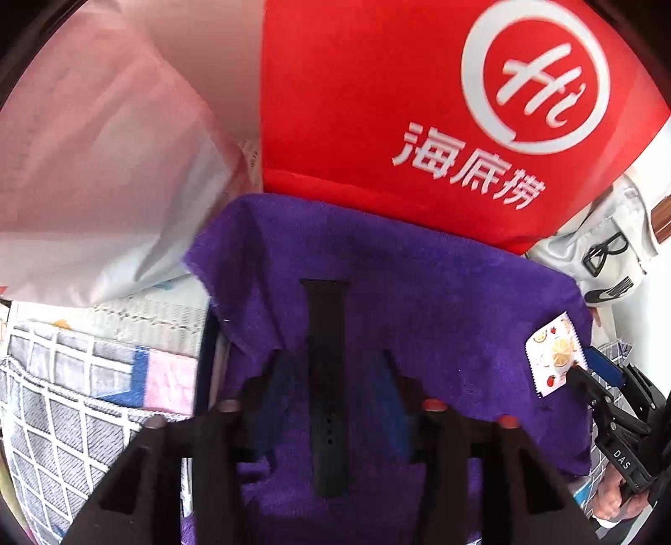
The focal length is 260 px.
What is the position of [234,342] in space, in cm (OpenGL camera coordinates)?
(-5.2, -2.7, -12.9)

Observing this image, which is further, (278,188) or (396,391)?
(278,188)

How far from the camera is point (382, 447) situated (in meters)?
0.134

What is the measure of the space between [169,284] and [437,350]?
18.6 cm

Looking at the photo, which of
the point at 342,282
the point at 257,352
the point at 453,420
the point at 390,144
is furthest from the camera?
the point at 342,282

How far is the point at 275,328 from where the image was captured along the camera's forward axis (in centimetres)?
14.4

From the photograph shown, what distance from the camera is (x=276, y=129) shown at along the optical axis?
0.339ft

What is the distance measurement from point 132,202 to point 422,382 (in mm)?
190

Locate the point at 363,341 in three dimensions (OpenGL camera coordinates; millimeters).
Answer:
(20, -31, -156)

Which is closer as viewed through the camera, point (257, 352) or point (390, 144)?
point (390, 144)

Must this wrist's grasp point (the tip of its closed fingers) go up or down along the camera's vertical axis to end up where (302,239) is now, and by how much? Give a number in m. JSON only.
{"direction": "up", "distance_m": 0.066}

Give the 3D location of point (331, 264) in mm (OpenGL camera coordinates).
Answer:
(0, 17, -165)

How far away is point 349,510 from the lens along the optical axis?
0.114 metres

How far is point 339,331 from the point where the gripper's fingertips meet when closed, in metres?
0.027

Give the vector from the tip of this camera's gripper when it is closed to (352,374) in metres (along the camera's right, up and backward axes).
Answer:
(0.013, -0.015, -0.017)

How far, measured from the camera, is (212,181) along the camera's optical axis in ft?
0.415

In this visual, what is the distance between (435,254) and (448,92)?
0.109 metres

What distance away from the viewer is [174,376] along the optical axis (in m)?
0.128

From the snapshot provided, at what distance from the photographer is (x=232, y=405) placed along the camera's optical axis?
76 mm

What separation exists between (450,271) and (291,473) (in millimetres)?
172

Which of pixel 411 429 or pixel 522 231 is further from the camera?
pixel 522 231

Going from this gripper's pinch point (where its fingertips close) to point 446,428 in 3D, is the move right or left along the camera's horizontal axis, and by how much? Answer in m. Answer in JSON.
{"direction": "right", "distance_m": 0.036}

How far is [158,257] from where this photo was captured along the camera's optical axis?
0.116 metres

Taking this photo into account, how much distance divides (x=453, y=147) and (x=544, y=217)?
101mm

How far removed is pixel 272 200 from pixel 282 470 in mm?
154

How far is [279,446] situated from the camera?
12.3 cm

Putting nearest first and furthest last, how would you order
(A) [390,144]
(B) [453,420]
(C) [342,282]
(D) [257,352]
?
(B) [453,420]
(A) [390,144]
(D) [257,352]
(C) [342,282]
